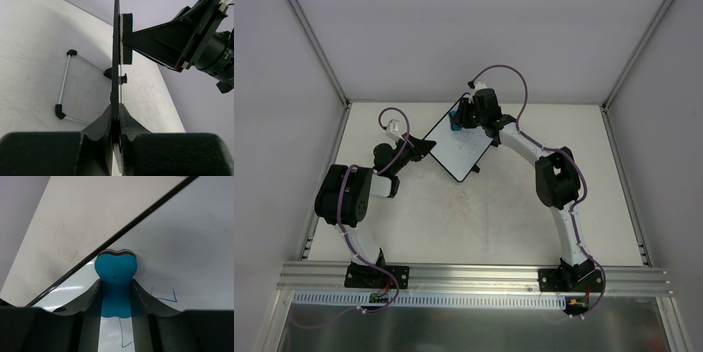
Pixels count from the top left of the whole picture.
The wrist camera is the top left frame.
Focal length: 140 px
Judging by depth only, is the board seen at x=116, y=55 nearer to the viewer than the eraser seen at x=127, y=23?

yes

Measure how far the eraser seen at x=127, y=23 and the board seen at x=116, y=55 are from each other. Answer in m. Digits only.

0.082

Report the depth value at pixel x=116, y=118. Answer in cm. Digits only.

10.1

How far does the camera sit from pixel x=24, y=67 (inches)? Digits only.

8.8

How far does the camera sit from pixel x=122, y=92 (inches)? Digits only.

16.6

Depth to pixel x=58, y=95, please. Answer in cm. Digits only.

25.2

